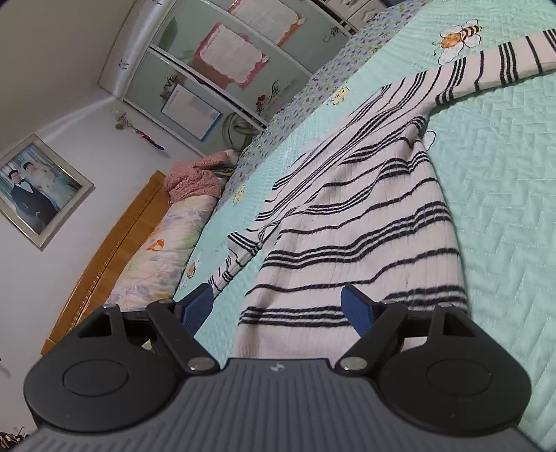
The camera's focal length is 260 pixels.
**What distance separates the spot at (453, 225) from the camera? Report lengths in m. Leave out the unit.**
0.19

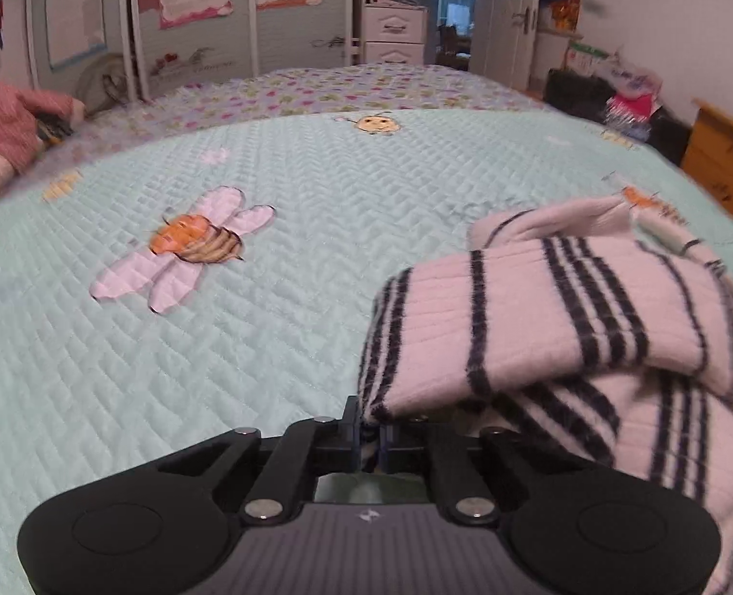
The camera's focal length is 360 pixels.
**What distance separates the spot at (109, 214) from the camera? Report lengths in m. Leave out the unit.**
0.34

